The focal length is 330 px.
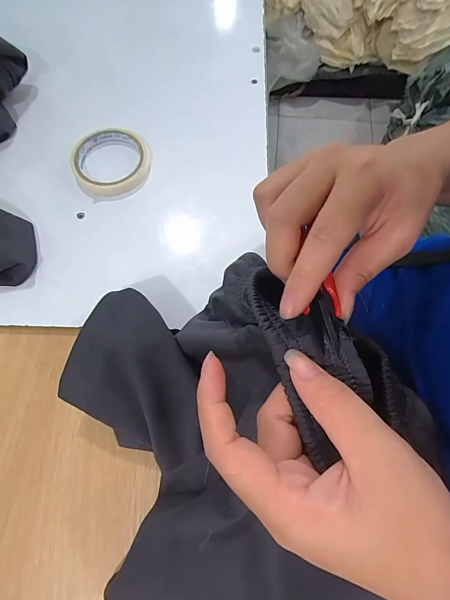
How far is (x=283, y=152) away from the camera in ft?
4.587

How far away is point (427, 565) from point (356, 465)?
0.040m

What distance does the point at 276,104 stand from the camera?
4.874ft

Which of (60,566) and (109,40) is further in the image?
(109,40)

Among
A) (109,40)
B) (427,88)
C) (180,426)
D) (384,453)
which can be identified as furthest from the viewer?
(109,40)

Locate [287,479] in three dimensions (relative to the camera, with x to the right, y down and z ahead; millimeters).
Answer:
(26, 75, 139)

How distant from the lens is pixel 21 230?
1.175 feet

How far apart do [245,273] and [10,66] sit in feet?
1.389

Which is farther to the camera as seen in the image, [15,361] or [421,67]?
[421,67]

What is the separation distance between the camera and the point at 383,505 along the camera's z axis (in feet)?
0.418

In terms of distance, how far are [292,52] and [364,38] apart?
279mm

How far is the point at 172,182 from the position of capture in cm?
169.7

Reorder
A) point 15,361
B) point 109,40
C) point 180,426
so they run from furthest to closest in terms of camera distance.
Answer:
point 109,40, point 15,361, point 180,426

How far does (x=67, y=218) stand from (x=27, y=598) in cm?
34.8

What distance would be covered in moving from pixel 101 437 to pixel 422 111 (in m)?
1.157

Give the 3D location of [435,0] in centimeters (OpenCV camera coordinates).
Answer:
(67.5, -96.2, 107.3)

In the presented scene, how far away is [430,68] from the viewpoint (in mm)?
1284

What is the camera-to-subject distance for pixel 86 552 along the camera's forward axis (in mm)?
271

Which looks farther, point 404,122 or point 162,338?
point 404,122

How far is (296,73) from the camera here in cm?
142.2

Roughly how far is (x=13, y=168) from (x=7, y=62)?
130 mm

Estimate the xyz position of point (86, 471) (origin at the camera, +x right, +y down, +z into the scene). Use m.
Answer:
(-0.122, 0.151, 0.294)

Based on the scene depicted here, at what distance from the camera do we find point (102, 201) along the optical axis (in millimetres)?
382
